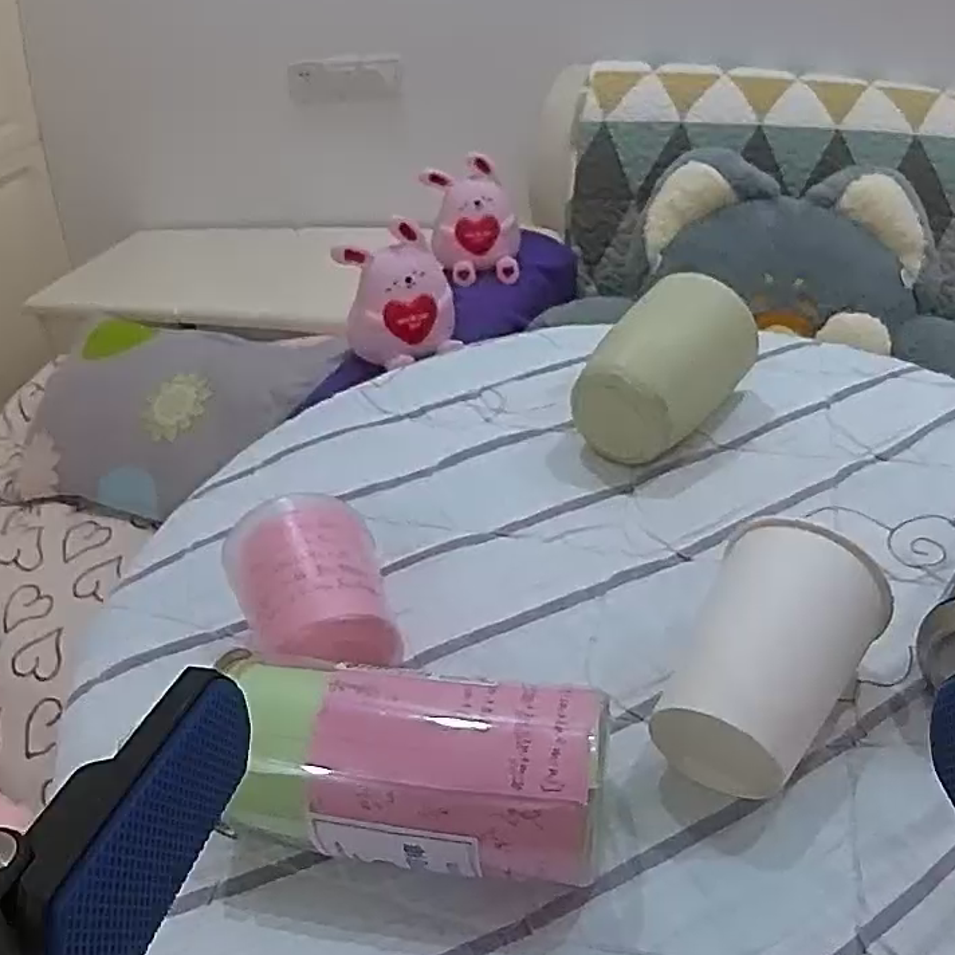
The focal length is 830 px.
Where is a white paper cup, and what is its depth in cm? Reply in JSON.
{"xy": [792, 616], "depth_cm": 27.8}
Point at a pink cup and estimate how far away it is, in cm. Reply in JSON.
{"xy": [301, 561], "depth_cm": 31.1}
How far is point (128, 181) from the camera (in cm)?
165.1
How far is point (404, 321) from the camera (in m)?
0.82
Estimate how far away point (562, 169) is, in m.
1.16
